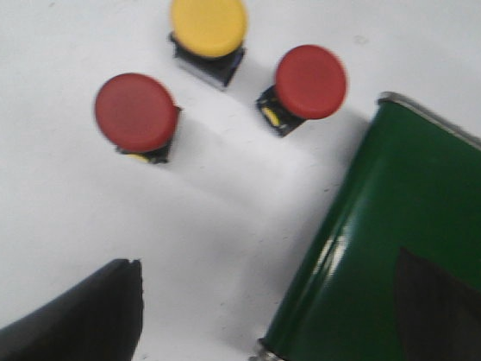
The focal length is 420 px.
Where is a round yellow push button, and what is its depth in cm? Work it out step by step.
Location: (209, 26)
Edge pixels: (173, 29), (245, 29)
Apparent span = 245 - 173 = 72 px
Physical span: about 3.5 cm
Distance = focal length * physical span / apparent span = 420 * 3.5 / 72 = 20.4 cm
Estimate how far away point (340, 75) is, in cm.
21.9
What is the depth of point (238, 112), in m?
0.285
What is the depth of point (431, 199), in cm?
23.0
